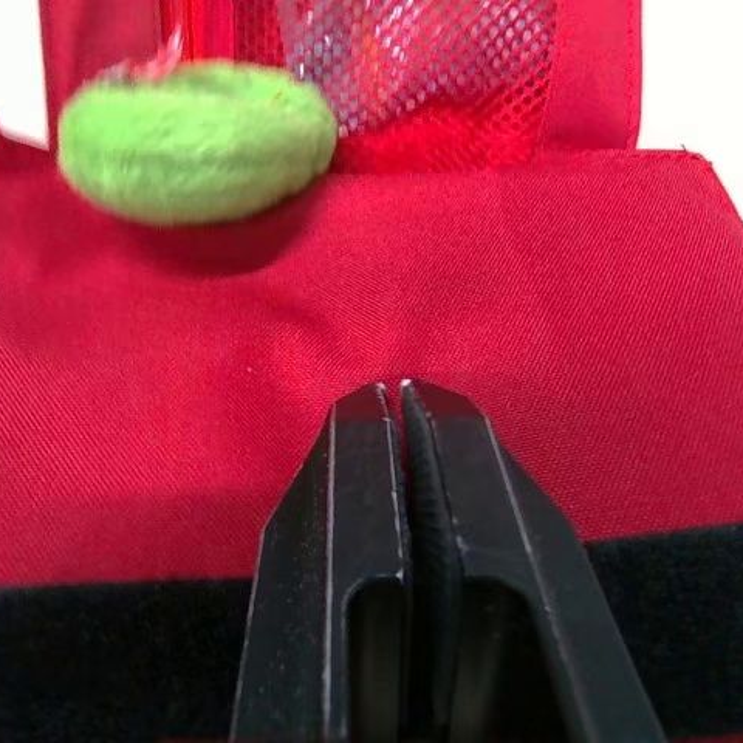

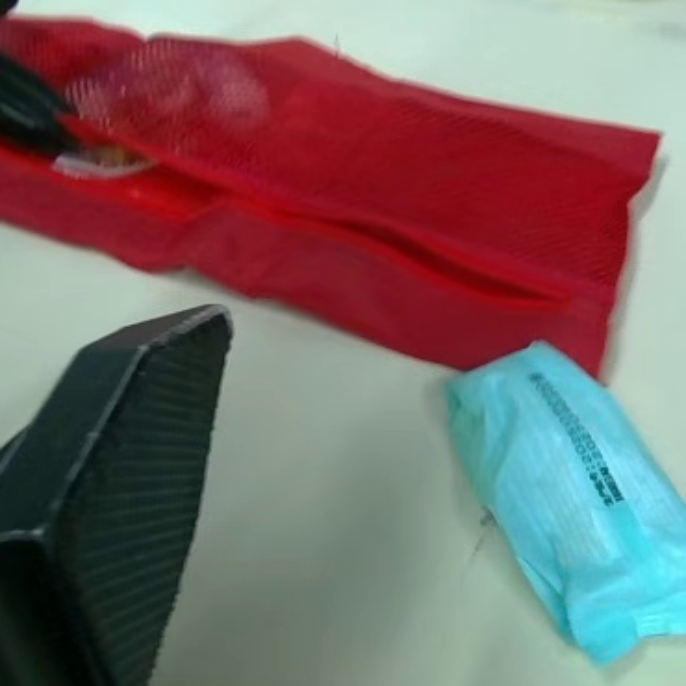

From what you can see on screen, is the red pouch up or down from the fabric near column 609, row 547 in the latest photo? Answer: up
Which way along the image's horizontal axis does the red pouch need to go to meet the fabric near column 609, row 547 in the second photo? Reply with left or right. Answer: right
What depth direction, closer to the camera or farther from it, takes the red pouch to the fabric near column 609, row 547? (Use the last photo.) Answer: closer
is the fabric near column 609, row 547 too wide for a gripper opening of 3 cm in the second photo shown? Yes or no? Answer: yes
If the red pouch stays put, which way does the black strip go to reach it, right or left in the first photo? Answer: left
